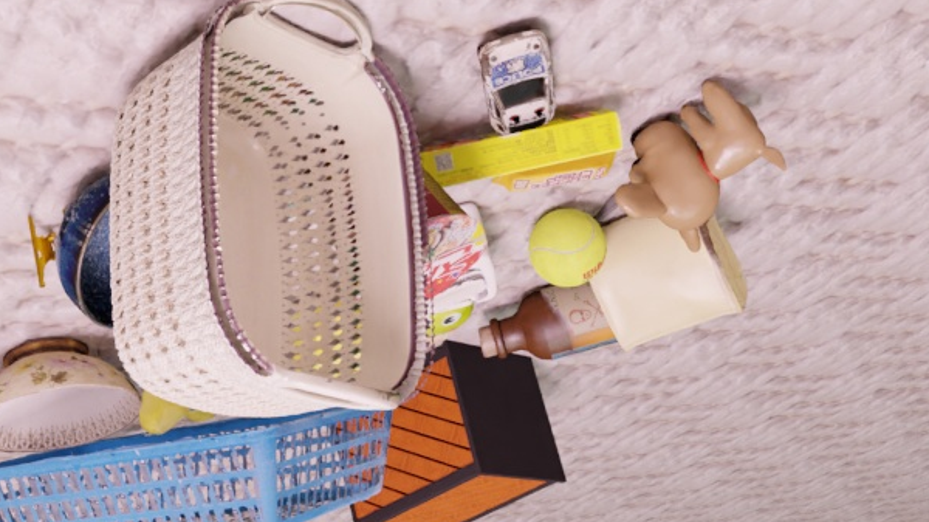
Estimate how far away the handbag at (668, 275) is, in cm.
123.3
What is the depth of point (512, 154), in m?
1.020
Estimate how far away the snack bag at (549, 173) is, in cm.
110.7
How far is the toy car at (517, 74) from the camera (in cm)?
96.1
